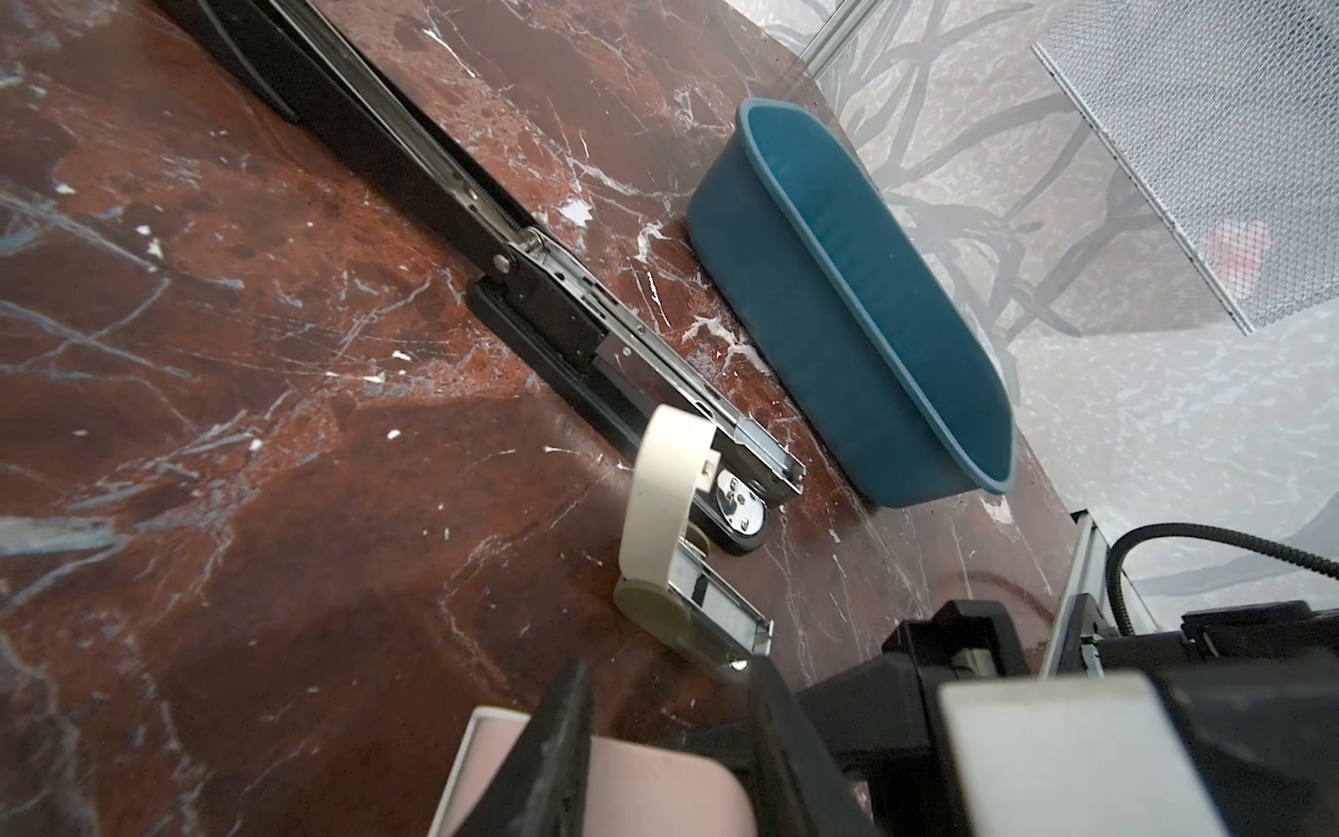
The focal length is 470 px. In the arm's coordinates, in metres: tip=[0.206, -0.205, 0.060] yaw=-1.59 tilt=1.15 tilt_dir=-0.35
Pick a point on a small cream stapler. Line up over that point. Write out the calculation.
Small cream stapler: pixel (663, 522)
Spot straight below the gripper: (542, 707)
Error right in the image ≈ 0.005 m
Error up in the image ≈ 0.035 m
Image right, in the arm's axes = (cos(yaw), sin(yaw)) = (cos(-1.59), sin(-1.59)) = (-0.019, -1.000)
Image up, in the arm's axes = (-sin(yaw), cos(yaw)) = (1.000, -0.019)
Move = error right × image right + error up × image up = 0.005 × (-0.019, -1.000) + 0.035 × (1.000, -0.019) = (0.035, -0.006) m
Goal = tip + move = (0.206, -0.205) + (0.035, -0.006) = (0.241, -0.211) m
Distance to move = √(0.035² + (-0.006)²) = 0.036 m
Already lined up (within 0.02 m)? 0.036 ≥ 0.02, so no
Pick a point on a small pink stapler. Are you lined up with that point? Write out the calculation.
Small pink stapler: pixel (637, 782)
Spot straight below the gripper: (542, 707)
Error right in the image ≈ -0.005 m (as if seen from straight overhead; perspective puts the point's pixel right of the landing spot)
Error up in the image ≈ -0.014 m
Image right, in the arm's axes = (cos(yaw), sin(yaw)) = (cos(-1.59), sin(-1.59)) = (-0.019, -1.000)
Image up, in the arm's axes = (-sin(yaw), cos(yaw)) = (1.000, -0.019)
Move = error right × image right + error up × image up = -0.005 × (-0.019, -1.000) + (-0.014) × (1.000, -0.019) = (-0.014, 0.005) m
Goal = tip + move = (0.206, -0.205) + (-0.014, 0.005) = (0.192, -0.200) m
Distance to move = √((-0.014)² + 0.005²) = 0.015 m
Lined up (within 0.02 m)? 0.015 < 0.02, so yes
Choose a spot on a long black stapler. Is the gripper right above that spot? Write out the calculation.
Long black stapler: pixel (434, 203)
Spot straight below the gripper: (542, 707)
Error right in the image ≈ -0.068 m
Error up in the image ≈ 0.134 m
Image right, in the arm's axes = (cos(yaw), sin(yaw)) = (cos(-1.59), sin(-1.59)) = (-0.019, -1.000)
Image up, in the arm's axes = (-sin(yaw), cos(yaw)) = (1.000, -0.019)
Move = error right × image right + error up × image up = -0.068 × (-0.019, -1.000) + 0.134 × (1.000, -0.019) = (0.135, 0.065) m
Goal = tip + move = (0.206, -0.205) + (0.135, 0.065) = (0.341, -0.140) m
Distance to move = √(0.135² + 0.065²) = 0.150 m
Lined up (within 0.02 m)? 0.150 ≥ 0.02, so no
